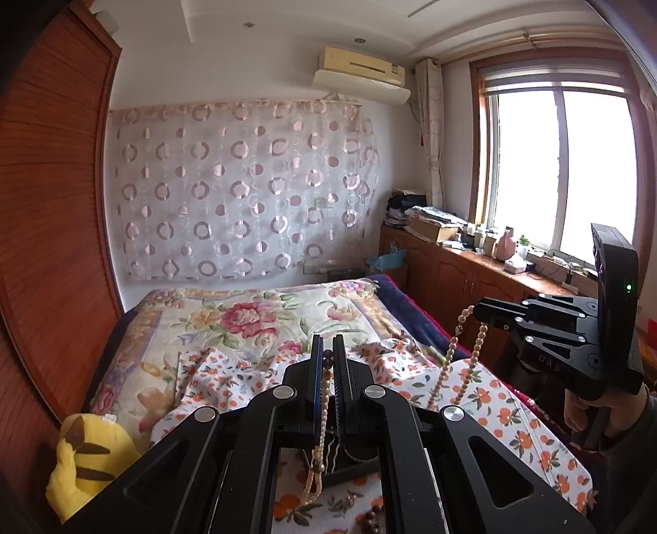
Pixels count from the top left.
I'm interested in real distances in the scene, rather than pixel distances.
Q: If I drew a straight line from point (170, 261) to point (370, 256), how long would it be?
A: 1.83 m
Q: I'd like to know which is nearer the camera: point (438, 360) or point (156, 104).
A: point (438, 360)
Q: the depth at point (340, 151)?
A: 1.96 m
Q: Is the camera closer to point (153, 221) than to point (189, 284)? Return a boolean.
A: true
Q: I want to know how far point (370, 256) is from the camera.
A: 2.42 m
